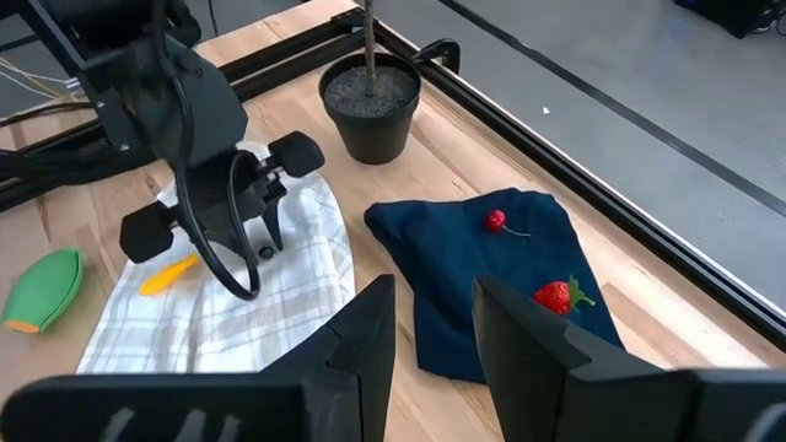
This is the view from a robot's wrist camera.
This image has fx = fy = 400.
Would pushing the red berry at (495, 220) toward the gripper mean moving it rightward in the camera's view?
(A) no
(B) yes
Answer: A
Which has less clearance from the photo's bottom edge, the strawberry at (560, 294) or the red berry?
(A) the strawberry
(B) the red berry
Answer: A
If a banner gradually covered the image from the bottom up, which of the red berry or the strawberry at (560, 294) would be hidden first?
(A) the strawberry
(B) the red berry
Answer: A
